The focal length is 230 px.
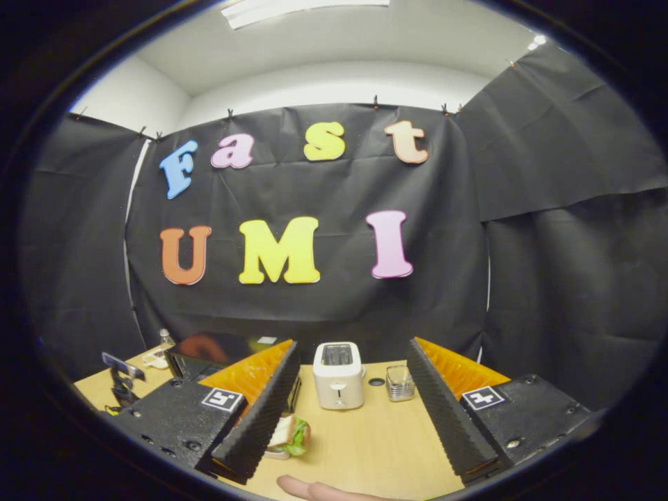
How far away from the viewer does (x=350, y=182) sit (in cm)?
92.6

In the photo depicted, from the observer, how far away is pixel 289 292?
887 millimetres

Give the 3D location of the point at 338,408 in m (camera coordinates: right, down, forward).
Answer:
(0.005, 0.473, 0.447)

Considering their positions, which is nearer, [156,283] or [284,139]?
[156,283]

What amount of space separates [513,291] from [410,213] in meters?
0.557

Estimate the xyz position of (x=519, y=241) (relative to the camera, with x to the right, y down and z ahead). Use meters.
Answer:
(0.675, -0.045, 0.605)

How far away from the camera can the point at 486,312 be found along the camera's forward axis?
809mm

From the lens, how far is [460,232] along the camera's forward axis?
856 millimetres

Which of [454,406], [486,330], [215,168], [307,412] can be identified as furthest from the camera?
[215,168]

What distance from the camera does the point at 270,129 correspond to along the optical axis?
3.151ft

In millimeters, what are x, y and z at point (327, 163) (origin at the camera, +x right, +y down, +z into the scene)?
(-33, -448, 937)

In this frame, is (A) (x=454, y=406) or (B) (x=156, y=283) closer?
(A) (x=454, y=406)

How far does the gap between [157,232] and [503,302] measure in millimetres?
1570

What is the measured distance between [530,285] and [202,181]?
147.6 cm

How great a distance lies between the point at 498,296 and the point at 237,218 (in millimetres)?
1186

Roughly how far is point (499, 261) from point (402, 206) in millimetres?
494

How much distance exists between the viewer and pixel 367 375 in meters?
0.667

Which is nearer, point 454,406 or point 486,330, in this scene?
point 454,406

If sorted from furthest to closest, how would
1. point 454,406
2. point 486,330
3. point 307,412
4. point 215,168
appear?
point 215,168 → point 486,330 → point 307,412 → point 454,406

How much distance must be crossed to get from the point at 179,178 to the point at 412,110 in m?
1.302

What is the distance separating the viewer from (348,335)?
0.856m

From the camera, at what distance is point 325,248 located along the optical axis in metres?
0.904

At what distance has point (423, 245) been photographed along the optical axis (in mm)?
880
